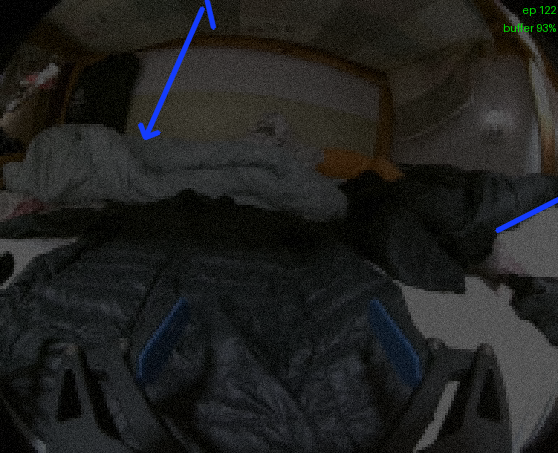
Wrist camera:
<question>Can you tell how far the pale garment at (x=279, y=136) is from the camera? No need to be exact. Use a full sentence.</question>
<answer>The range from the camera to the pale garment at (x=279, y=136) is 87 cm.</answer>
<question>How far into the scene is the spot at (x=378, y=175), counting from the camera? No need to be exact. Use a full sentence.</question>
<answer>The distance between the lens and the spot at (x=378, y=175) is 84 cm.</answer>
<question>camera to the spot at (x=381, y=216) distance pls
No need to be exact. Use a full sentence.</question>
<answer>The distance between the camera and the spot at (x=381, y=216) comes out to 40 cm.</answer>
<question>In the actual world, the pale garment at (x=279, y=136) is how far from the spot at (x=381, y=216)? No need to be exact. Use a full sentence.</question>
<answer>As the crow flies, the pale garment at (x=279, y=136) to the spot at (x=381, y=216) is 65 cm.</answer>
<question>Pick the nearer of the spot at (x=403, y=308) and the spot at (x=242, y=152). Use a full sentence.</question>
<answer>In this photo, of the spot at (x=403, y=308) and the spot at (x=242, y=152), the one closer to the camera is the spot at (x=403, y=308).</answer>
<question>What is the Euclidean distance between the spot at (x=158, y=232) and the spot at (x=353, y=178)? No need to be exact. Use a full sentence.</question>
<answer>The distance from the spot at (x=158, y=232) to the spot at (x=353, y=178) is 86 cm.</answer>
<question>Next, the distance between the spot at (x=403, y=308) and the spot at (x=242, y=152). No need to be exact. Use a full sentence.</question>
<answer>The real-world distance between the spot at (x=403, y=308) and the spot at (x=242, y=152) is approximately 67 cm.</answer>
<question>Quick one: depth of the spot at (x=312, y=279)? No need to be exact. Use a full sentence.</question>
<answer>Measured from the camera, the spot at (x=312, y=279) is 27 cm away.</answer>
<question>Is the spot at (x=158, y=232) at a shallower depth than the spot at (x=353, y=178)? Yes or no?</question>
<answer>Yes</answer>
